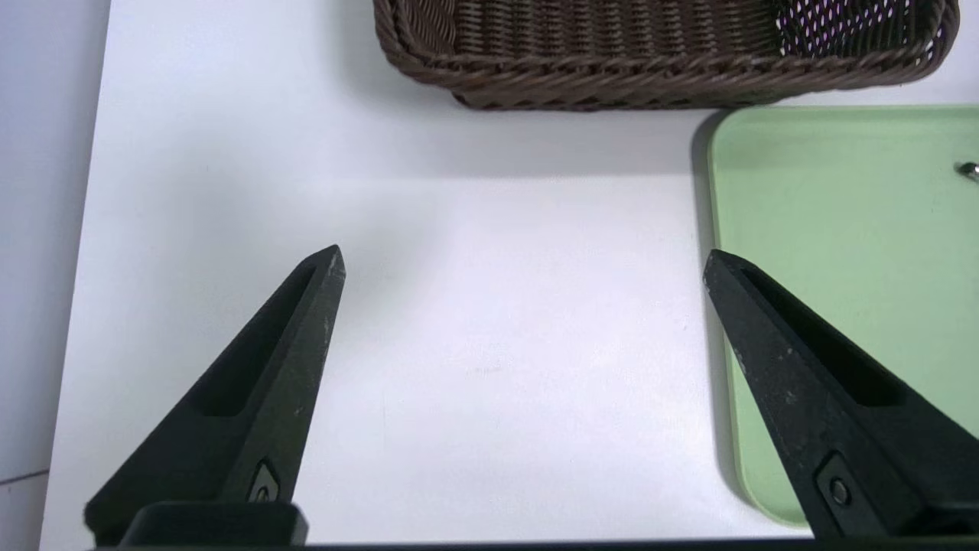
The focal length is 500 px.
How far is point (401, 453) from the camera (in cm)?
30.5
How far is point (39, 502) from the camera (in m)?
0.31
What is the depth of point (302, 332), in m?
0.09
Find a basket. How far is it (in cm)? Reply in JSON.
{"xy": [746, 43], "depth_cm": 34.6}
